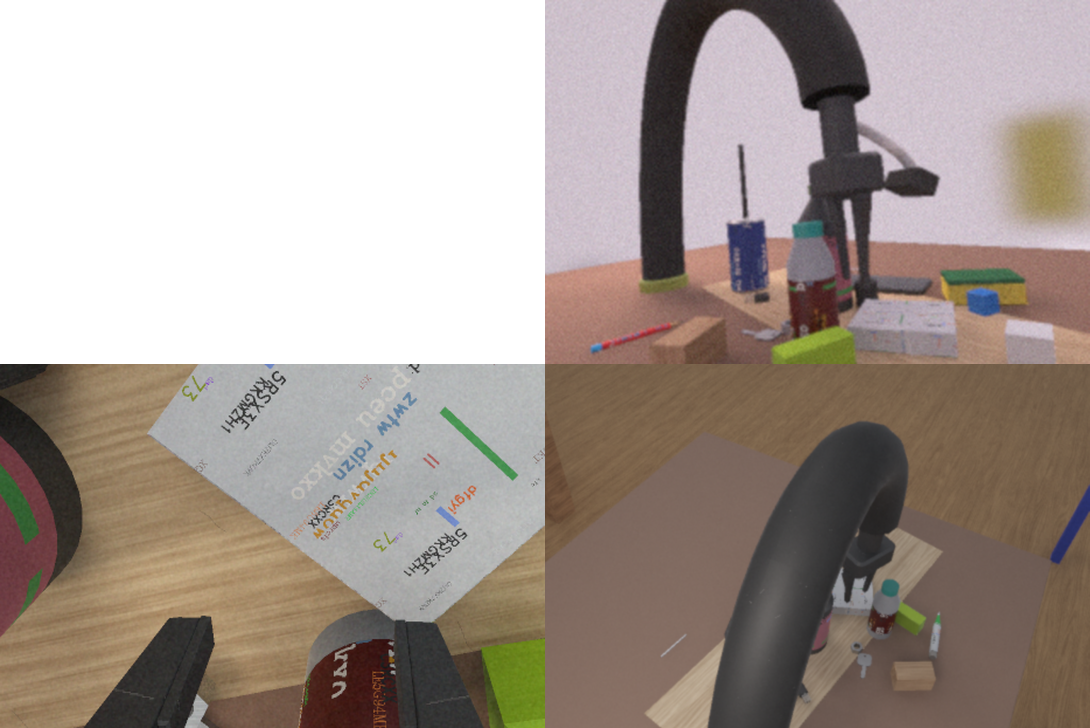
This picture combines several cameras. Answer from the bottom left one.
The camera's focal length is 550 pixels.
wrist cam: the block near <538, 721> above or below the jaws' center line, how far
Options: up by 4 cm | down by 4 cm
down by 4 cm
Tell me the along-axis distance from the gripper's tips to the block near <538, 721>. Roughly is fine.
2 cm
How far across, left or right, is the block near <538, 721> from the jaws?
Options: right by 6 cm | left by 6 cm
right by 6 cm
